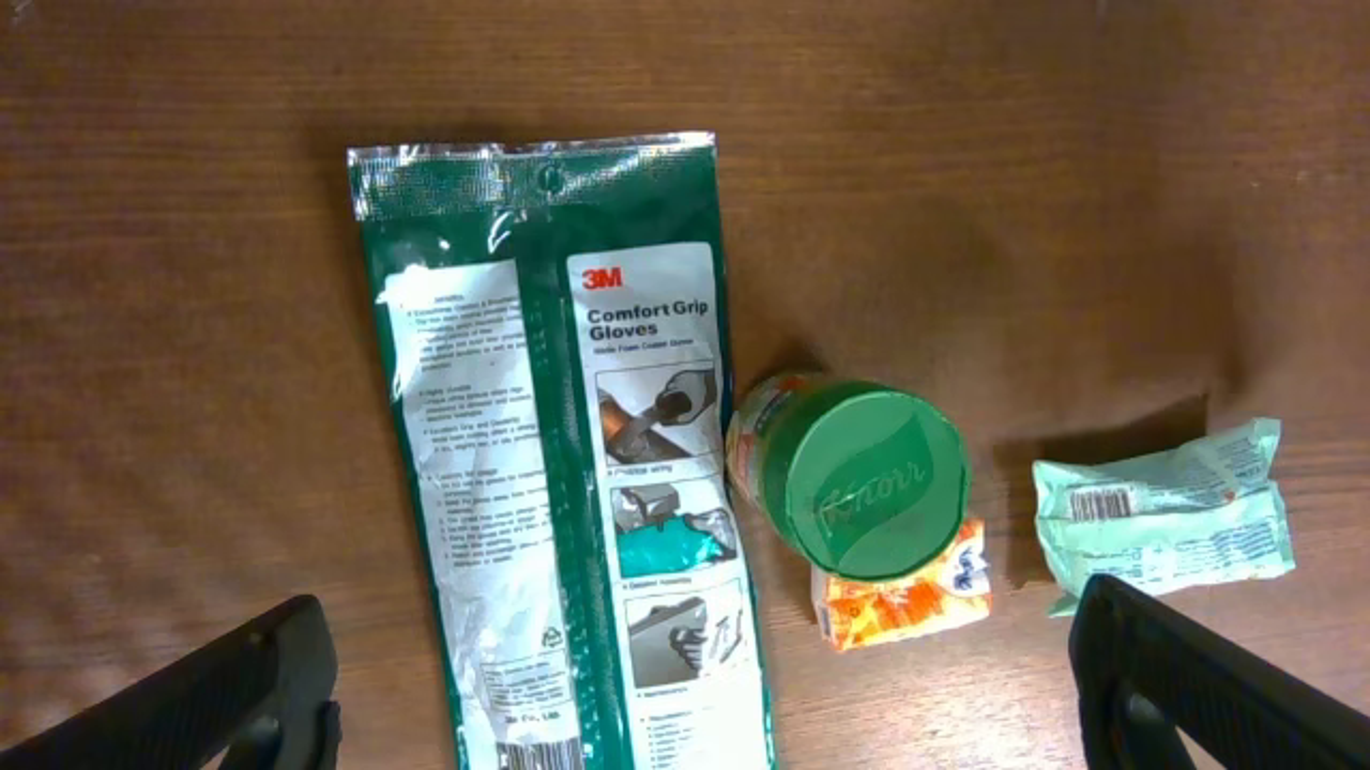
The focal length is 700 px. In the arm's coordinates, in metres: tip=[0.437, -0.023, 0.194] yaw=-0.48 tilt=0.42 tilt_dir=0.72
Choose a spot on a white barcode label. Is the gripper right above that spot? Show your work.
White barcode label: pixel (1097, 503)
Spot straight below the gripper: (607, 439)
Offset right in the picture ≈ 0.214 m
Offset up in the picture ≈ -0.030 m
Picture right, in the arm's axes = (cos(yaw), sin(yaw)) = (cos(-0.48), sin(-0.48)) = (0.887, -0.462)
Picture up, in the arm's axes = (-sin(yaw), cos(yaw)) = (0.462, 0.887)
Move = offset right × picture right + offset up × picture up = 0.214 × (0.887, -0.462) + (-0.030) × (0.462, 0.887) = (0.176, -0.125) m
New position = tip + move = (0.437, -0.023) + (0.176, -0.125) = (0.613, -0.148) m
Distance to move = √(0.176² + (-0.125)²) = 0.216 m
Lined up (within 0.02 m)? 0.216 ≥ 0.02, so no
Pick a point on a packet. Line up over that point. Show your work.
Packet: pixel (544, 249)
Spot straight below the gripper: (607, 439)
Offset right in the picture ≈ -0.024 m
Offset up in the picture ≈ 0.075 m
Picture right, in the arm's axes = (cos(yaw), sin(yaw)) = (cos(-0.48), sin(-0.48)) = (0.887, -0.462)
Picture up, in the arm's axes = (-sin(yaw), cos(yaw)) = (0.462, 0.887)
Move = offset right × picture right + offset up × picture up = -0.024 × (0.887, -0.462) + 0.075 × (0.462, 0.887) = (0.013, 0.078) m
New position = tip + move = (0.437, -0.023) + (0.013, 0.078) = (0.450, 0.055) m
Distance to move = √(0.013² + 0.078²) = 0.079 m
Lined up before the move (within 0.02 m)? 0.079 ≥ 0.02, so no
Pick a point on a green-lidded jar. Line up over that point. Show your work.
Green-lidded jar: pixel (848, 463)
Spot straight below the gripper: (607, 439)
Offset right in the picture ≈ 0.074 m
Offset up in the picture ≈ 0.001 m
Picture right, in the arm's axes = (cos(yaw), sin(yaw)) = (cos(-0.48), sin(-0.48)) = (0.887, -0.462)
Picture up, in the arm's axes = (-sin(yaw), cos(yaw)) = (0.462, 0.887)
Move = offset right × picture right + offset up × picture up = 0.074 × (0.887, -0.462) + 0.001 × (0.462, 0.887) = (0.066, -0.033) m
New position = tip + move = (0.437, -0.023) + (0.066, -0.033) = (0.503, -0.056) m
Distance to move = √(0.066² + (-0.033)²) = 0.074 m
Lined up before the move (within 0.02 m)? 0.074 ≥ 0.02, so no
